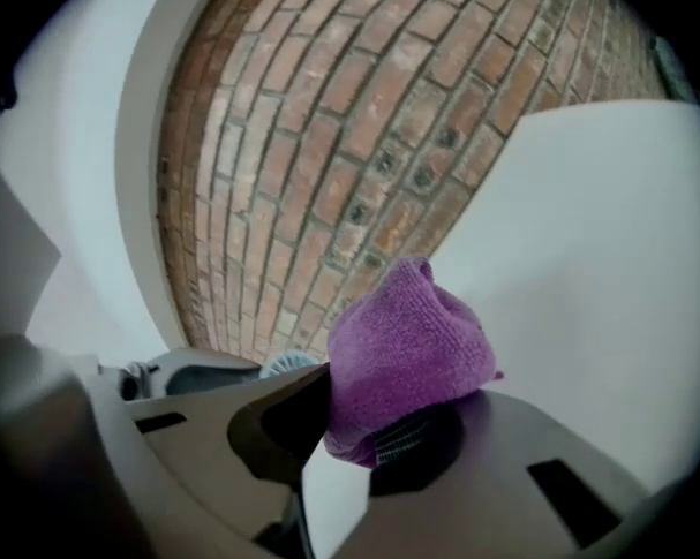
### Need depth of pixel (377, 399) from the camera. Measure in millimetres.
64 mm

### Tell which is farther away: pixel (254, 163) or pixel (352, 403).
Pixel (254, 163)

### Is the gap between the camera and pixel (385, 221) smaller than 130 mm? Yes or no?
No

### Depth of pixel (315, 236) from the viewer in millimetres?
327 mm

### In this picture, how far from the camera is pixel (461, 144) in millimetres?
206 mm

